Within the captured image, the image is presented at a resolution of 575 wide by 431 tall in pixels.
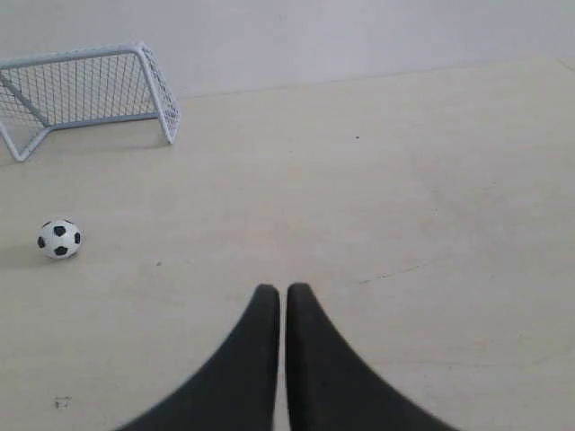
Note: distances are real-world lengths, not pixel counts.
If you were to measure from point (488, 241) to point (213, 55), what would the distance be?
1.562 ft

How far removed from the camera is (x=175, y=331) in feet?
1.084

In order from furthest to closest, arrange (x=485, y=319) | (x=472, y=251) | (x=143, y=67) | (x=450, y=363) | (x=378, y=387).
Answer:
1. (x=143, y=67)
2. (x=472, y=251)
3. (x=485, y=319)
4. (x=450, y=363)
5. (x=378, y=387)

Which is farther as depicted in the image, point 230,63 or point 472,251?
point 230,63

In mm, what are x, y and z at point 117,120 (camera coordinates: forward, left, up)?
(659, 250, 114)

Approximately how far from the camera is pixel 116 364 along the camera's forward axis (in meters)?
0.315

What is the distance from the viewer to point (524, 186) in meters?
0.427

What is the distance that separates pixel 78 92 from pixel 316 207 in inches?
17.53

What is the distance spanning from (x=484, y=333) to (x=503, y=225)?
120 millimetres

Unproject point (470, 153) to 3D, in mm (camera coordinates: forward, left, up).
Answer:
(484, -200, 49)

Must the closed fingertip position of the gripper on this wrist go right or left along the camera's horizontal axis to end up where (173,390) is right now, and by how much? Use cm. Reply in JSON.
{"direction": "left", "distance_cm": 7.3}

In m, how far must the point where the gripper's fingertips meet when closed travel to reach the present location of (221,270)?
0.265

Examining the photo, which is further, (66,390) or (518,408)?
(66,390)

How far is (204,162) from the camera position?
532 mm

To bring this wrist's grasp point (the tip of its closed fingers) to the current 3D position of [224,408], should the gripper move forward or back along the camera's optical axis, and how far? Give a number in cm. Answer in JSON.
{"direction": "back", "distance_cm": 5.6}

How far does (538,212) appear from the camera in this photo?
0.394m

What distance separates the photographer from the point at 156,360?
31.3cm

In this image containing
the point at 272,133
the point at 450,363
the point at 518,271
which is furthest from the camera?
the point at 272,133

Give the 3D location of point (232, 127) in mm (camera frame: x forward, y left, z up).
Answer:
(602, 74, 95)

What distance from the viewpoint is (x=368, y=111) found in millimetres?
596

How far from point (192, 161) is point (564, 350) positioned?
41.1 cm

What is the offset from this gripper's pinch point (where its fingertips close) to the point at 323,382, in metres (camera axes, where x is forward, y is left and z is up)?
(-0.048, -0.007, 0.002)

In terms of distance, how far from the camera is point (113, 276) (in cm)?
38.7

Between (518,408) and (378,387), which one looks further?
(518,408)

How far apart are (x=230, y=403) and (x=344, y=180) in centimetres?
41.0

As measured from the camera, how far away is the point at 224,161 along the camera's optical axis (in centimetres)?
52.9

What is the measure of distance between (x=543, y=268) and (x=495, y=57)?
445 mm
